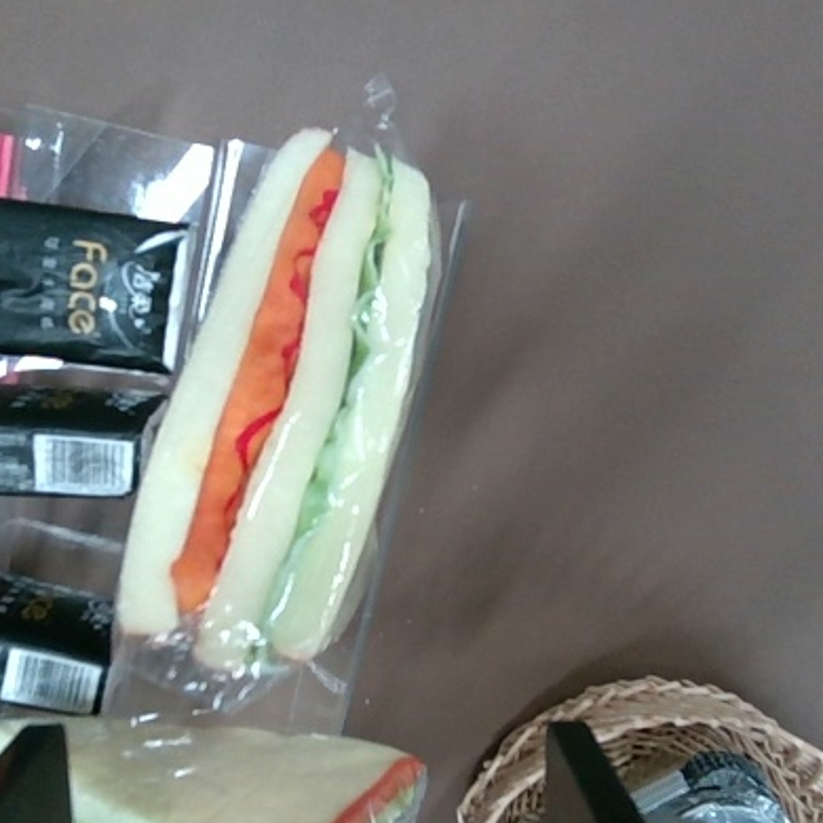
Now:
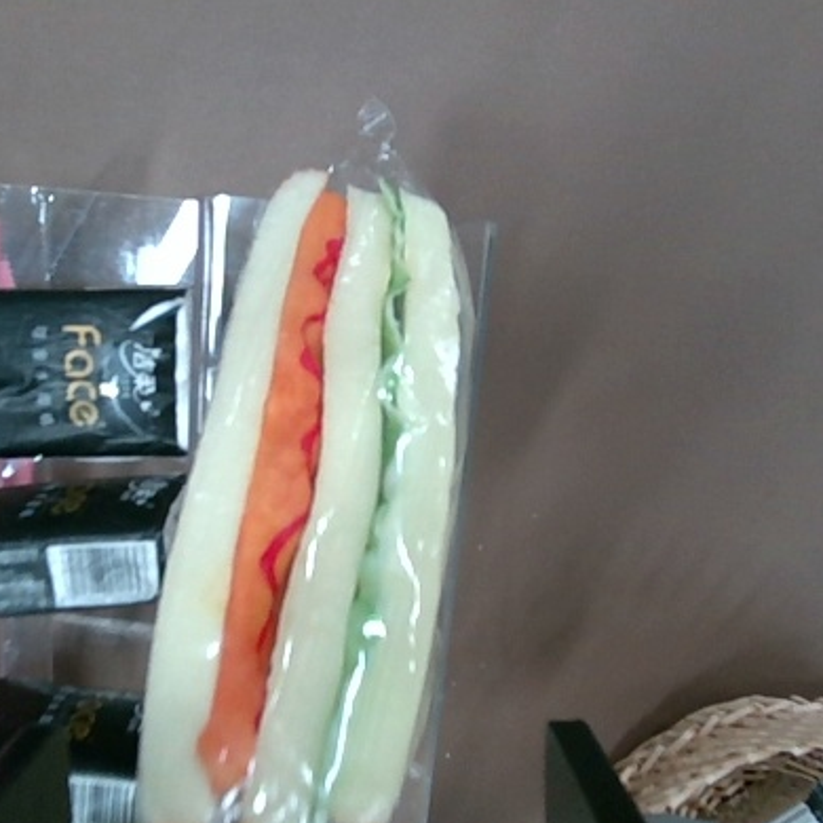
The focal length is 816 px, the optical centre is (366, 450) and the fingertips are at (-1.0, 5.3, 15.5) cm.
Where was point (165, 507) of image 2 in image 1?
[145, 417]
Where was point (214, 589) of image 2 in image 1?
[195, 455]
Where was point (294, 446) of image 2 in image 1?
[276, 353]
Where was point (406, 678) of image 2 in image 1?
[347, 540]
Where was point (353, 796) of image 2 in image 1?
[291, 629]
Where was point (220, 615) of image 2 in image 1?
[198, 475]
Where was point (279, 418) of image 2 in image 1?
[266, 329]
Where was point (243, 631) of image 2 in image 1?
[216, 492]
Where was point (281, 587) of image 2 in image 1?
[251, 464]
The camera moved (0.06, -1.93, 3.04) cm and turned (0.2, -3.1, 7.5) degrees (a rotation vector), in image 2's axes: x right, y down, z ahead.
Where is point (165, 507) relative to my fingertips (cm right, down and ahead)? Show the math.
Match in image 1: (145, 417)
Lens distortion: small
With the camera's turn undone = (145, 417) rotated by (-0.2, 3.1, -7.5) degrees = (189, 446)
Shift in y = 446 - 507 = -61 px
Pixels from centre = 446 - 450 = -4 px
Depth = (focal length · move down - pixels from centre · move ahead) / shift = (816 · (-1.93) - (-4) · 3.04) / (-61) = (-1574.88 - (-12.16)) / (-61) = -1562.72 / (-61) = 25.6 cm
Right of the camera = (x - centre x) · depth / focal length = (165 - 366) · 25.6 / 816 = -6.3 cm
Down from the camera = (y - centre y) · depth / focal length = (507 - 450) · 25.6 / 816 = 1.8 cm
Offset = (right, down, depth) - fingertips = (-6.3, 1.8, 25.6) - (-1.0, 5.3, 15.5) = (-5.3, -3.5, 10.1) cm
Between the fingers? no
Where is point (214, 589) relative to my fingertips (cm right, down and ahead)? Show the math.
Match in image 1: (195, 455)
Lens distortion: small
With the camera's turn undone = (195, 455) rotated by (-0.2, 3.1, -7.5) degrees = (243, 477)
Shift in y = 477 - 589 = -112 px
Pixels from centre = 477 - 450 = 27 px
Depth = (focal length · move down - pixels from centre · move ahead) / shift = (816 · (-1.93) - 27 · 3.04) / (-112) = (-1574.88 - 82.08) / (-112) = -1656.96 / (-112) = 14.8 cm
Right of the camera = (x - centre x) · depth / focal length = (214 - 366) · 14.8 / 816 = -2.8 cm
Down from the camera = (y - centre y) · depth / focal length = (589 - 450) · 14.8 / 816 = 2.5 cm
Offset = (right, down, depth) - fingertips = (-2.8, 2.5, 14.8) - (-1.0, 5.3, 15.5) = (-1.8, -2.8, -0.7) cm
Between the fingers? no
